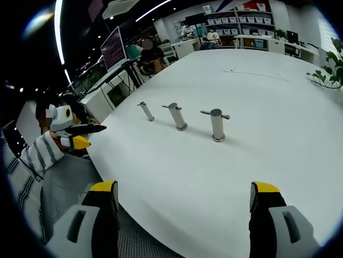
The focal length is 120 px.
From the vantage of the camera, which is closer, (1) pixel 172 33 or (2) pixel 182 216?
(2) pixel 182 216

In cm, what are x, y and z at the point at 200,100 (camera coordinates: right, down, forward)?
(8.4, -8.5, 33.0)

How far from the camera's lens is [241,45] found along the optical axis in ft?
9.76

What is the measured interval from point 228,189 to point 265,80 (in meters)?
0.40

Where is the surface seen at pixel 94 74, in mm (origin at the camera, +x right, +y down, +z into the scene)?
(-3497, -2463, 4011)

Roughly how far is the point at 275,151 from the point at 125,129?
0.41m

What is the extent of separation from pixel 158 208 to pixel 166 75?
633 millimetres

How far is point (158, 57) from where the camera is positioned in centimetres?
211.4

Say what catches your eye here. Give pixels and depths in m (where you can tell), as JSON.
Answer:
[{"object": "white tabletop", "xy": [259, 96], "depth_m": 0.253}, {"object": "thin cotter pin", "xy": [206, 114]}]

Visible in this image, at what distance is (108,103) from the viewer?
182.6 centimetres

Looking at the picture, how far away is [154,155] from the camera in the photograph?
251 millimetres

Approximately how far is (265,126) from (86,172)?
50.1cm

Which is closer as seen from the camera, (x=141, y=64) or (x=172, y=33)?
(x=141, y=64)

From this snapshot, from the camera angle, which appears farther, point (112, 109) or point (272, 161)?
point (112, 109)

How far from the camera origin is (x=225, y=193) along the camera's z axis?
14.5 centimetres

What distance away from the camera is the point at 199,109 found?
0.30 meters

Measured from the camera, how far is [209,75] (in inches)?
17.16

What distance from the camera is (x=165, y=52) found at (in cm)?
300.4
